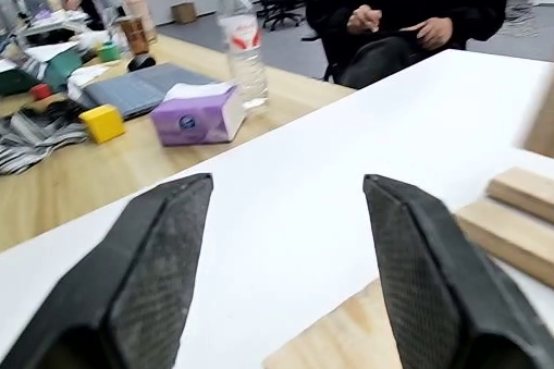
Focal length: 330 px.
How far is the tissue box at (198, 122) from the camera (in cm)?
49.5
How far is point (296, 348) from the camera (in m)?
0.194
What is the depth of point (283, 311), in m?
0.240
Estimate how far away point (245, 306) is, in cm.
24.8
